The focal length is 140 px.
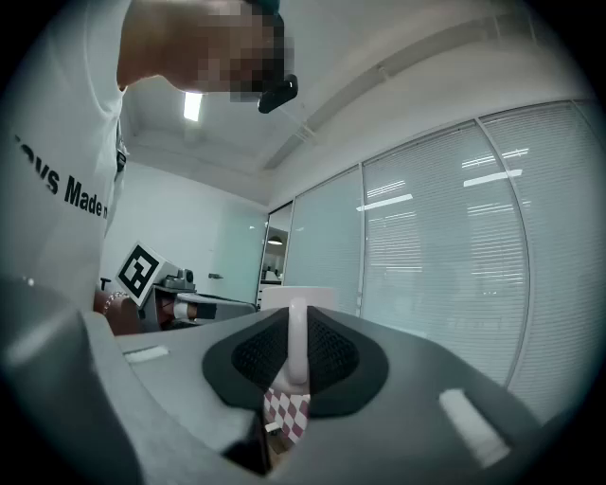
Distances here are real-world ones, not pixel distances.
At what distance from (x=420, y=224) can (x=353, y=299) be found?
857 millimetres

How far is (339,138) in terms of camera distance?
183.6 cm

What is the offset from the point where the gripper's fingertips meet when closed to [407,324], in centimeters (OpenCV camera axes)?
(76.7, 56.5, 71.5)

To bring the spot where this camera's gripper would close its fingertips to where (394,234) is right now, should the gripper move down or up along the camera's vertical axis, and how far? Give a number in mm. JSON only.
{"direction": "up", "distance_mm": 101}

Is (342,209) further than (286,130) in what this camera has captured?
No

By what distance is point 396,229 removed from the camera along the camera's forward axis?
42.26 inches

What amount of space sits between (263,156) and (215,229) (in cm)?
199.1

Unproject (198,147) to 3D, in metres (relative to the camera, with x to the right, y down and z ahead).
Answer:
(-2.355, -2.077, 2.430)

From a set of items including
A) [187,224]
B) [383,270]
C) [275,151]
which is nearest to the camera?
[383,270]

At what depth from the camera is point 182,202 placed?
221.9 centimetres

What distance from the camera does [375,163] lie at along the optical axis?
1.339 m

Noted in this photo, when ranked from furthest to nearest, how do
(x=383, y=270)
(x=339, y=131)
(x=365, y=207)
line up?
(x=339, y=131)
(x=365, y=207)
(x=383, y=270)

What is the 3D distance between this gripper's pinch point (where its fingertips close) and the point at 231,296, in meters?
3.160

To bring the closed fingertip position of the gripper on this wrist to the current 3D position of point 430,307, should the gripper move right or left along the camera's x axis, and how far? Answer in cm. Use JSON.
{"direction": "right", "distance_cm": 87.1}

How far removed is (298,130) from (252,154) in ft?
4.530

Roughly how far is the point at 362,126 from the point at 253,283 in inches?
135.31

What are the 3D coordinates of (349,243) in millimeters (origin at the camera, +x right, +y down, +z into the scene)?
(468, 38, 1413)

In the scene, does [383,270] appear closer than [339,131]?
Yes

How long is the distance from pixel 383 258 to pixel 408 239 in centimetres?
25.4

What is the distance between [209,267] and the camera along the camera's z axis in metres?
2.464

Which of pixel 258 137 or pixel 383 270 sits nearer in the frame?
pixel 383 270

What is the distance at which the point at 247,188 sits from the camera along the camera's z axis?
123.86 inches

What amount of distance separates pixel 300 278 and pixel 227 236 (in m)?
1.846

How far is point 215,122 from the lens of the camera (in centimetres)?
210.3

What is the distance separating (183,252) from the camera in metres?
2.193

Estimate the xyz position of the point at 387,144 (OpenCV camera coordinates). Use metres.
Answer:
(0.879, -1.004, 1.207)

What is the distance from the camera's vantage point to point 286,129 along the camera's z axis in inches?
91.67
